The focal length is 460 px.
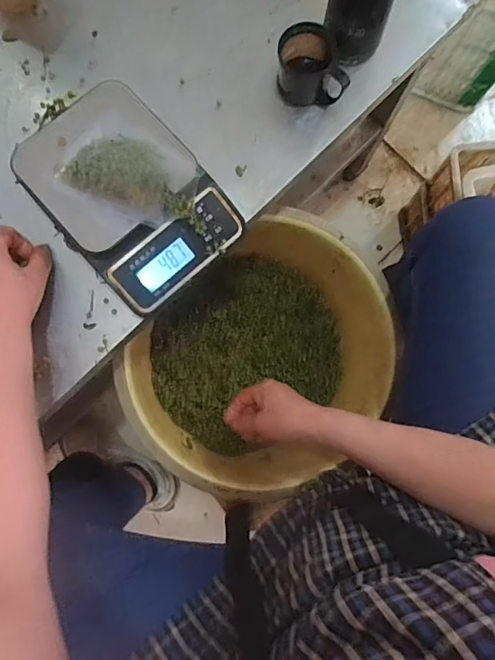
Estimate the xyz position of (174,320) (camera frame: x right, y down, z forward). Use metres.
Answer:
(-0.105, -0.014, 0.656)

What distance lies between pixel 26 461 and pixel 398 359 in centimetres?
45.6

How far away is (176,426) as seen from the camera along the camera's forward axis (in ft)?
2.08

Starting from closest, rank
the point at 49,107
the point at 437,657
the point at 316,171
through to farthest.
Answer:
the point at 437,657 → the point at 49,107 → the point at 316,171

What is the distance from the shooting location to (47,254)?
48.9 cm

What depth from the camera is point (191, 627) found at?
43.1cm

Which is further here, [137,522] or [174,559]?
[137,522]

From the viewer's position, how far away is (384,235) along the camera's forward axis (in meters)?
1.01

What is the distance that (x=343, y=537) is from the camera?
40.9 centimetres

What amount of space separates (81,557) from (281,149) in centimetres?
48.5

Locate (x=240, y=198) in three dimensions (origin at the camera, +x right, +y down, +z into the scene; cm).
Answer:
(-0.8, -14.7, 51.0)

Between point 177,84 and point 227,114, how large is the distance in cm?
7.3

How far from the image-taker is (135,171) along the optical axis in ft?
1.37

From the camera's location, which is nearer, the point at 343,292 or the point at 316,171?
the point at 343,292

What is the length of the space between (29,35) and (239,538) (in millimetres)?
643

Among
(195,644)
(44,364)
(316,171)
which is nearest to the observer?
(195,644)

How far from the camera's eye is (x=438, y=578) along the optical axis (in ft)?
0.89

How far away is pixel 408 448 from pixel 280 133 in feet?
1.21

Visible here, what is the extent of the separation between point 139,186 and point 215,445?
0.38 m

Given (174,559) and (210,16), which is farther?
(210,16)

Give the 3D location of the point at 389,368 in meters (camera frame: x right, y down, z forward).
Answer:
(0.192, 0.053, 0.619)

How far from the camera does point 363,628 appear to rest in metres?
0.26

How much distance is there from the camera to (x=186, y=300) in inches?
26.28
